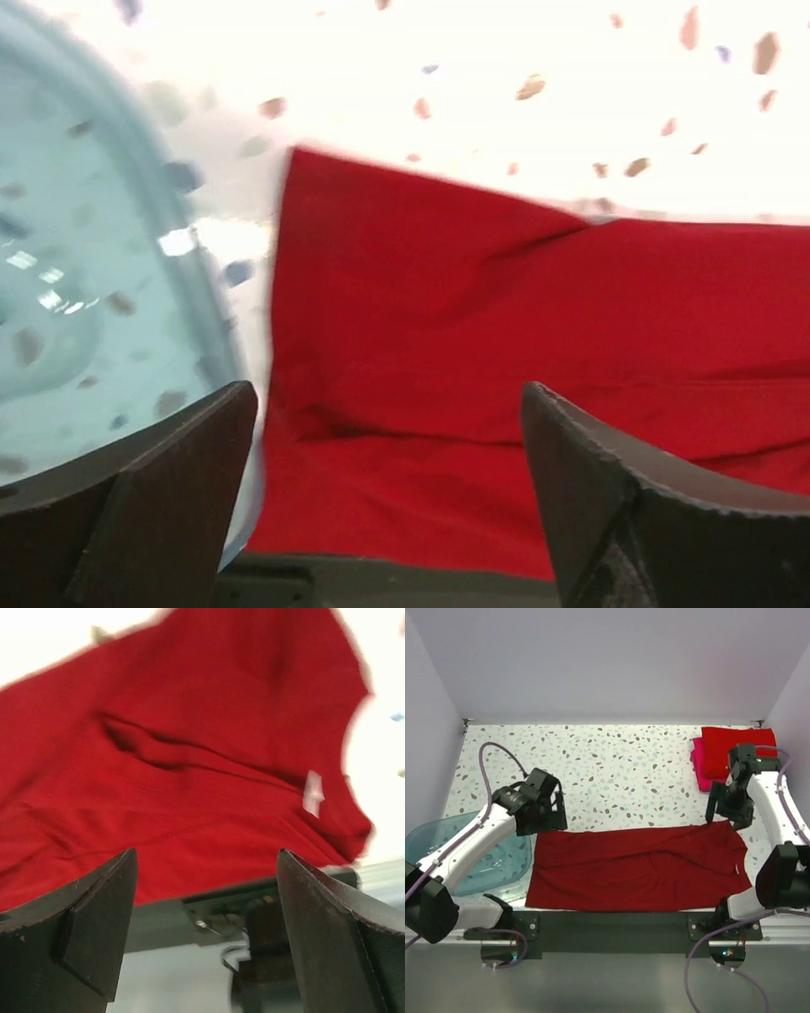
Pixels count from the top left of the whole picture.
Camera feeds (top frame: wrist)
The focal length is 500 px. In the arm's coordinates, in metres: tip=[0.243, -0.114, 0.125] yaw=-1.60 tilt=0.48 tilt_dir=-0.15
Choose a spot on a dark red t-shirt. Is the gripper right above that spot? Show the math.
Dark red t-shirt: pixel (508, 317)
Where the gripper would land: (380, 278)
Error right in the image ~ 0.068 m
Error up in the image ~ -0.021 m
Image right, in the arm's axes = (cos(yaw), sin(yaw)) = (cos(-1.60), sin(-1.60)) = (-0.029, -1.000)
Image up, in the arm's axes = (-sin(yaw), cos(yaw)) = (1.000, -0.029)
Move = error right * image right + error up * image up = 0.068 * (-0.029, -1.000) + (-0.021) * (1.000, -0.029) = (-0.023, -0.067) m
Goal = tip + move = (0.243, -0.114) + (-0.023, -0.067) = (0.220, -0.181) m
Length of the move = sqrt((-0.023)**2 + (-0.067)**2) = 0.071 m
Lined up (within 0.02 m)? 0.071 >= 0.02, so no
